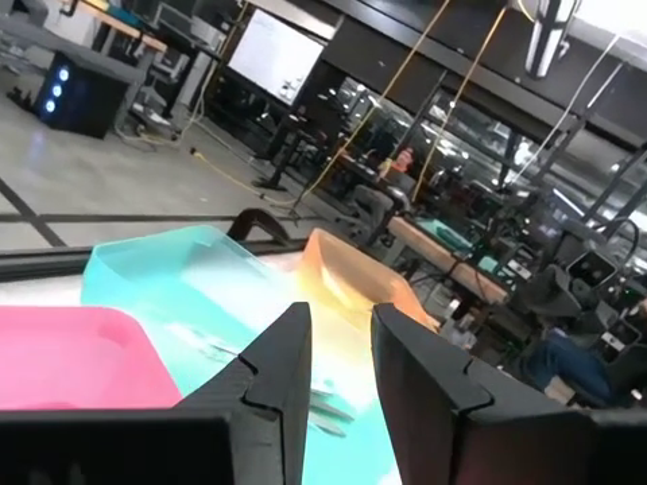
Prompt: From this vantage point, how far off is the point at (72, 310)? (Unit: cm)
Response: 23.3 centimetres

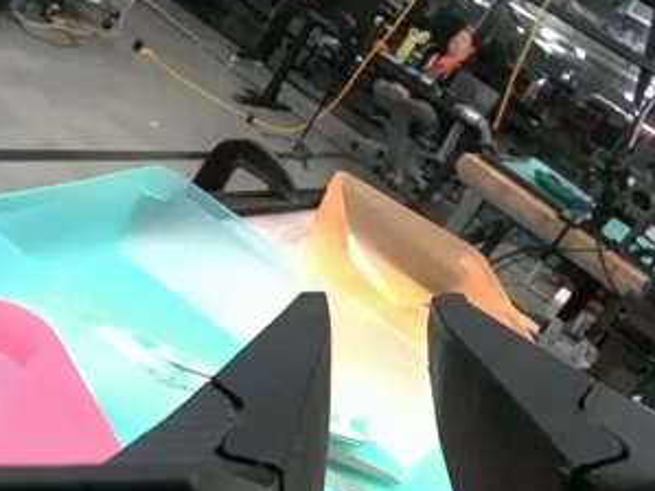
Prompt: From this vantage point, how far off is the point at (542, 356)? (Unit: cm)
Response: 8.3 centimetres

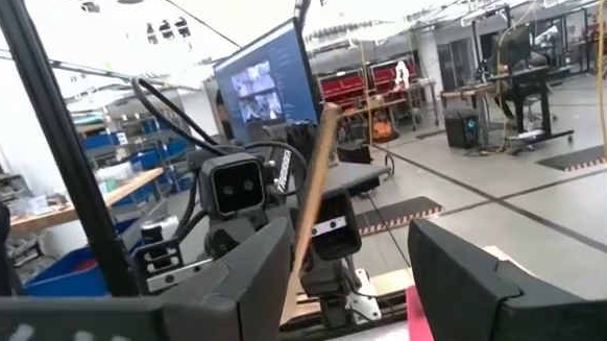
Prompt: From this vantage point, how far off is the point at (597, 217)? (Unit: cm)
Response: 230.3 centimetres

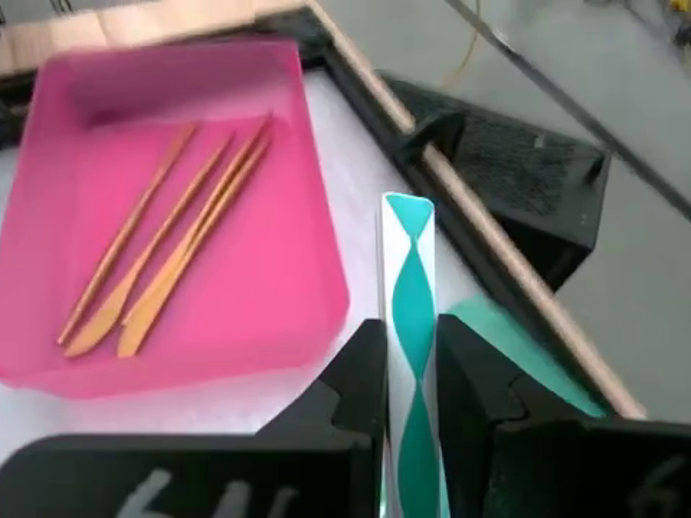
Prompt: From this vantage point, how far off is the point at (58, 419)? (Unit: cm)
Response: 27.0 centimetres

